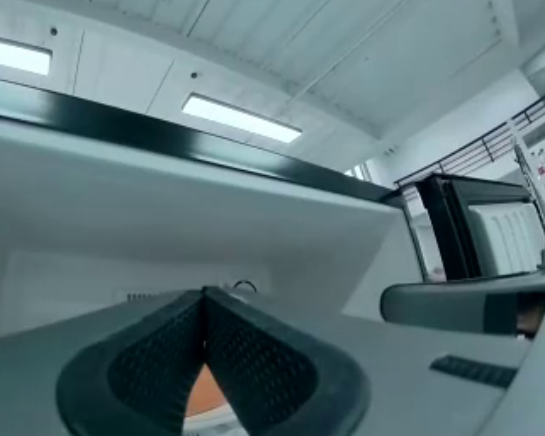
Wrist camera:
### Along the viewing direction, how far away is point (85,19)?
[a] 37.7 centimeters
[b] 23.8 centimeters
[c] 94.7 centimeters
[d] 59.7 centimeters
[c] 94.7 centimeters

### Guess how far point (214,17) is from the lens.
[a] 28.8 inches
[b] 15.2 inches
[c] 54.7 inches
[c] 54.7 inches

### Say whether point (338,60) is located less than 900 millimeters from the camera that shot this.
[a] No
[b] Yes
[a] No

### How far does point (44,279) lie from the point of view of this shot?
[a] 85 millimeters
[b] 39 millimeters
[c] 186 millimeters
[c] 186 millimeters

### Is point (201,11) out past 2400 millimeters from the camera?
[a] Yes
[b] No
[b] No

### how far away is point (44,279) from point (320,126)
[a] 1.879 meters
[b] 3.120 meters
[b] 3.120 meters

